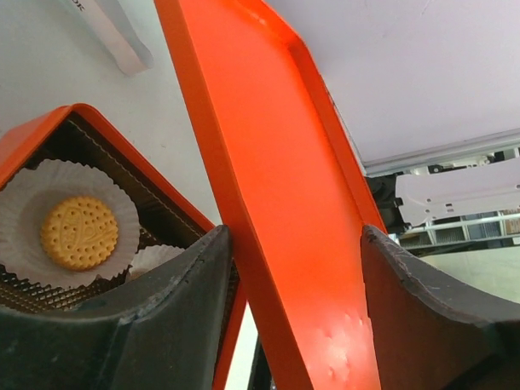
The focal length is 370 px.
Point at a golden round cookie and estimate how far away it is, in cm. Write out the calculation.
Pixel: (80, 232)
Opposite edges: (53, 260), (106, 207)
Span in the image = √((106 − 53)² + (260 − 207)²) = 75 px
Physical span ≈ 4.6 cm
Depth = focal length × physical span / span in the image = 370 × 4.6 / 75 = 22.7 cm
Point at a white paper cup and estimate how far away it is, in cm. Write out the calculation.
Pixel: (60, 180)
Opposite edges: (47, 160), (79, 285)
Span in the image = √((79 − 47)² + (285 − 160)²) = 129 px
Physical span ≈ 8.0 cm
Depth = focal length × physical span / span in the image = 370 × 8.0 / 129 = 22.9 cm
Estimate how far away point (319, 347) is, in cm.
16.6
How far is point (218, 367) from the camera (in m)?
0.275
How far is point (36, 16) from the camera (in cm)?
25.5
